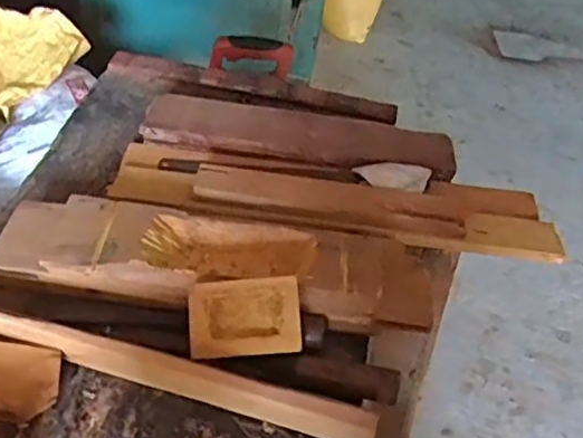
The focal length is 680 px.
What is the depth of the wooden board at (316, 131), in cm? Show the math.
Opposite edges: (145, 117), (455, 157)
True size ≈ 36.8 cm
Size in pixels = sqrt((455 - 145)^2 + (157 - 117)^2) = 313 px
Distance = focal length * true size / size in pixels = 680 * 36.8 / 313 = 79.9 cm
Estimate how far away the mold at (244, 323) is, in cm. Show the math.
Opposite edges: (188, 318), (300, 318)
True size ≈ 9.7 cm
Size in pixels = 300 - 188 = 112 px
Distance = focal length * true size / size in pixels = 680 * 9.7 / 112 = 58.9 cm
